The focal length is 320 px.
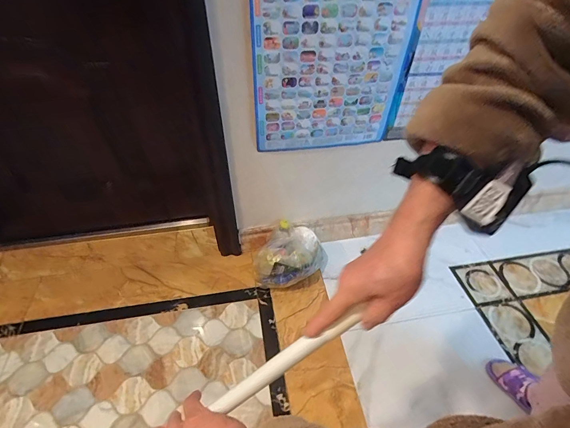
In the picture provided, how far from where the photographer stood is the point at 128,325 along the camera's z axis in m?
1.081

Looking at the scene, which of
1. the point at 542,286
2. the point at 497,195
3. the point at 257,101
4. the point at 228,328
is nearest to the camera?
the point at 497,195

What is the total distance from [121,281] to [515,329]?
1.400 meters

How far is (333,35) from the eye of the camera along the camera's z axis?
76.6 cm

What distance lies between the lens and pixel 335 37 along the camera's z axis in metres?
0.769

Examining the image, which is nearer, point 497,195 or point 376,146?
point 497,195

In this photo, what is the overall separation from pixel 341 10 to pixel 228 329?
97.8cm

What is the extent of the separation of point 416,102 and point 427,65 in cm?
10.7

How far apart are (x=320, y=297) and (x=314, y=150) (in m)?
0.529

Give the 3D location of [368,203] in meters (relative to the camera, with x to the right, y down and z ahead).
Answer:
(0.334, -0.041, 1.261)

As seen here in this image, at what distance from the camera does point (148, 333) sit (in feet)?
3.491

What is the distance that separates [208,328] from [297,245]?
1.349 ft

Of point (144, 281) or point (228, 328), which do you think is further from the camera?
point (144, 281)

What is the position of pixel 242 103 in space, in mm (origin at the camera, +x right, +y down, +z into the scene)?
(-121, -316, 905)

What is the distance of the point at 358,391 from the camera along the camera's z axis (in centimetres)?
91.5

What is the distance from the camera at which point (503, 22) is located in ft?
0.908

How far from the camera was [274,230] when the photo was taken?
4.061 feet

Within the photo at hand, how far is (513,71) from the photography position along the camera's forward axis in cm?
26.8

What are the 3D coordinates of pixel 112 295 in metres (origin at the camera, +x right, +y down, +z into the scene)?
(-0.625, 0.294, 1.149)

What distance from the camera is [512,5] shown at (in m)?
0.271

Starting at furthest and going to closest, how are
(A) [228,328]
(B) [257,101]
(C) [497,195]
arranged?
(A) [228,328]
(B) [257,101]
(C) [497,195]

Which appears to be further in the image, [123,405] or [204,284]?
[204,284]

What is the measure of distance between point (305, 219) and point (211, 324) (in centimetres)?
50.5
